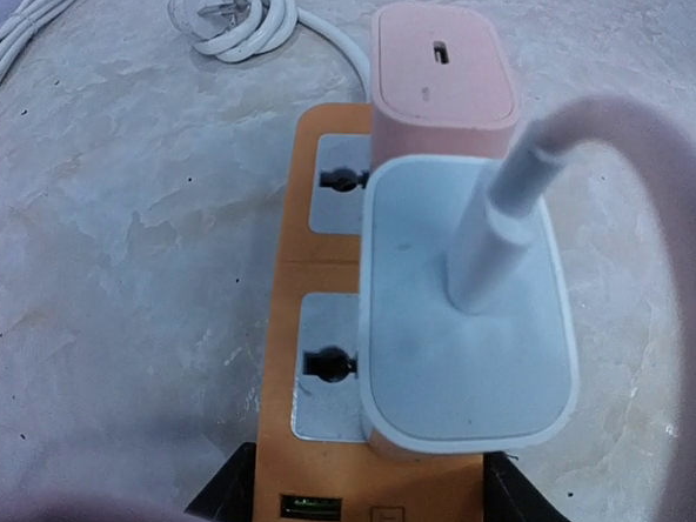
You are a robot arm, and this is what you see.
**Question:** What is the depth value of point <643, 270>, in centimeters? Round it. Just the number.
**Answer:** 13

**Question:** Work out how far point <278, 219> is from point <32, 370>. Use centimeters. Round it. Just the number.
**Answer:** 11

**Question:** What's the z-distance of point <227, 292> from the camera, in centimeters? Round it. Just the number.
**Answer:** 13

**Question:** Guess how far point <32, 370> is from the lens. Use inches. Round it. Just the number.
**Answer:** 5

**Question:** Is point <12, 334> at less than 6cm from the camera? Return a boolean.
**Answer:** False

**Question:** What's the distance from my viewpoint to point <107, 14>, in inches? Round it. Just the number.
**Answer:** 9

